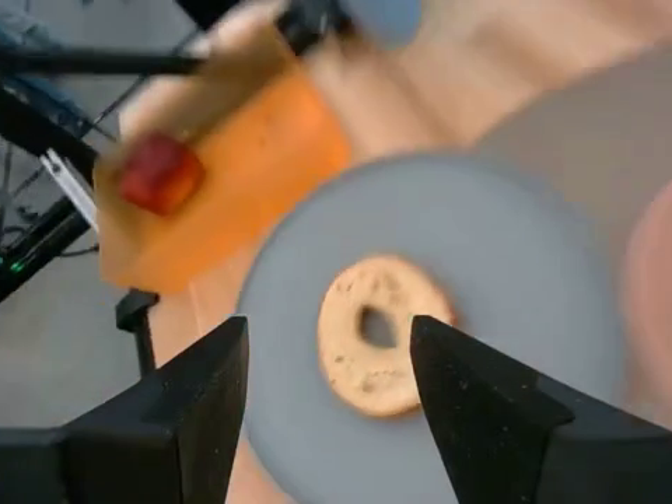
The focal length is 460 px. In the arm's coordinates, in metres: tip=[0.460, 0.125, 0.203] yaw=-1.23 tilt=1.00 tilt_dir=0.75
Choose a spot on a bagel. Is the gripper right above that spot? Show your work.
Bagel: at (378, 333)
Spot straight below the gripper: (501, 439)
Gap right in the image ≈ -0.063 m
Gap up in the image ≈ 0.072 m
Image right, in the arm's axes = (cos(yaw), sin(yaw)) = (cos(-1.23), sin(-1.23)) = (0.334, -0.942)
Image up, in the arm's axes = (-sin(yaw), cos(yaw)) = (0.942, 0.334)
Move = gap right · image right + gap up · image up = -0.063 · (0.334, -0.942) + 0.072 · (0.942, 0.334) = (0.047, 0.083) m
Goal = tip + move = (0.460, 0.125) + (0.047, 0.083) = (0.507, 0.208) m
Distance to move = √(0.047² + 0.083²) = 0.095 m
Lined up (within 0.02 m)? 0.095 ≥ 0.02, so no
